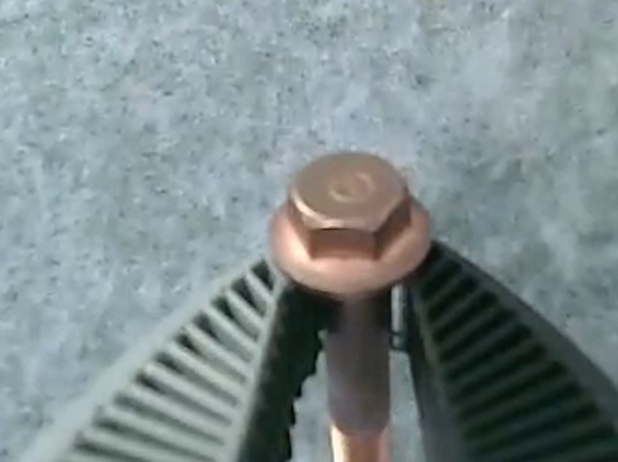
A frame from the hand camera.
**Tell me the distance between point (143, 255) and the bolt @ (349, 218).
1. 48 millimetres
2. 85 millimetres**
2

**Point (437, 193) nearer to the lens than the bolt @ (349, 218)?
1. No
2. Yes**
1

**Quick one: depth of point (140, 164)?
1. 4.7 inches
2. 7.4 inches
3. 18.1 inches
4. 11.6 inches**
2

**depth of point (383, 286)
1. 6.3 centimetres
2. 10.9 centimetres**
2

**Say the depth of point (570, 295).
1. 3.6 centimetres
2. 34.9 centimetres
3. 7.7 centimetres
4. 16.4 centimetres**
4

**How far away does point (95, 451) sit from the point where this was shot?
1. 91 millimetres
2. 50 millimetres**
1

